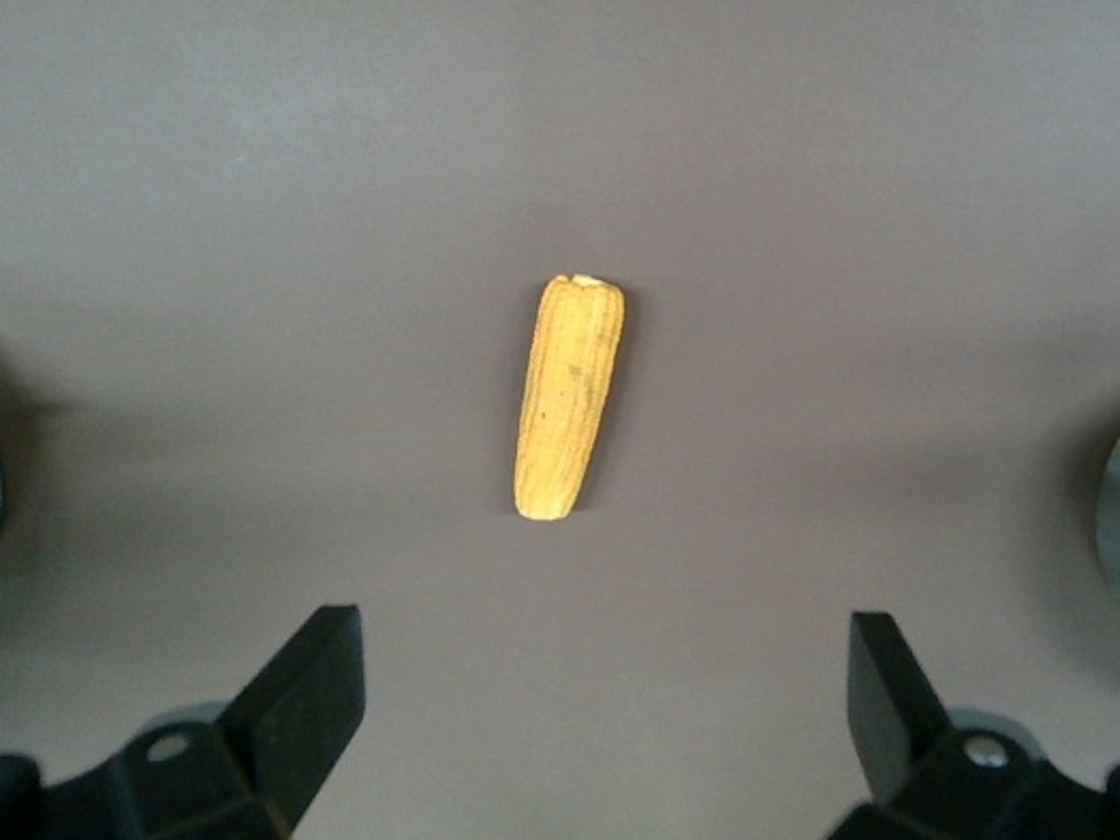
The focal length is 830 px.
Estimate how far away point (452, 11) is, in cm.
50.0
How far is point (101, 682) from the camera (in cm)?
58.5
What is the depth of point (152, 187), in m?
0.522
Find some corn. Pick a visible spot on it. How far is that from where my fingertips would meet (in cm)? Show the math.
Where the fingertips would meet: at (613, 631), depth ≈ 16.4 cm
Corn: at (580, 325), depth ≈ 49.1 cm
Ahead = object depth - fingertip depth = 49.1 - 16.4 = 32.7 cm
Right of the fingertips ≈ -4.1 cm
Down from the fingertips ≈ -6.2 cm
Straight-line distance = sqrt(ahead^2 + right^2 + down^2) = sqrt(32.7^2 + (-4.1)^2 + (-6.2)^2) = 33.5 cm
